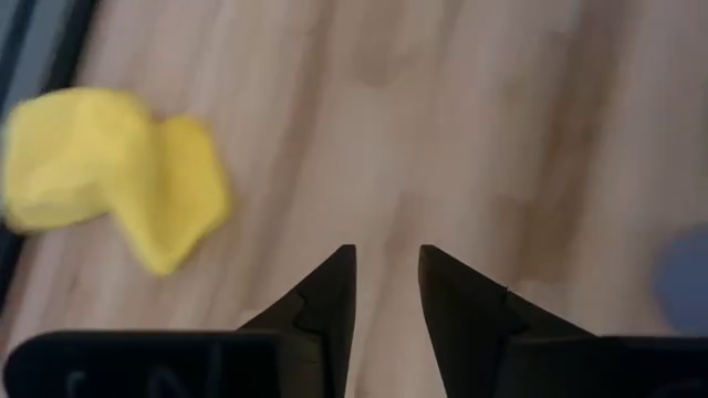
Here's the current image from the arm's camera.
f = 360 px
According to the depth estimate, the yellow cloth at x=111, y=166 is 329 mm from the camera.
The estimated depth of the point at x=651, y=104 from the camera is 386 mm.
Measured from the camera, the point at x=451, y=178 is 382 mm away.
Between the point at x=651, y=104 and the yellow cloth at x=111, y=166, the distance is 556 mm.
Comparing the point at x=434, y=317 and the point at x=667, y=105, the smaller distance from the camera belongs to the point at x=434, y=317.
